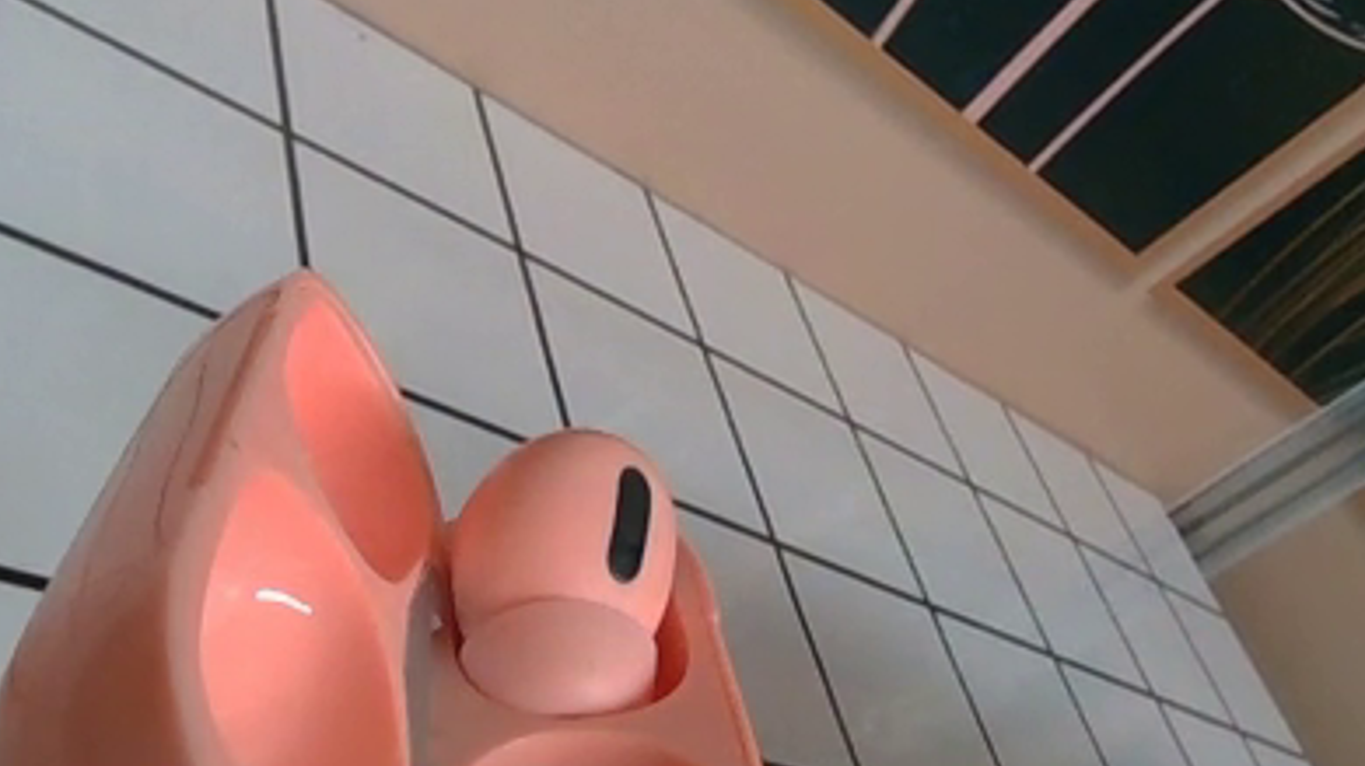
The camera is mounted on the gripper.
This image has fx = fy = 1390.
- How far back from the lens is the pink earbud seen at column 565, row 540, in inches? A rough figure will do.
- The camera is 3in from the pink earbud seen at column 565, row 540.
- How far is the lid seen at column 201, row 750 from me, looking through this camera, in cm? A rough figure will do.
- It's about 6cm away.
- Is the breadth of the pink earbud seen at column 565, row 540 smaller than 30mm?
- Yes
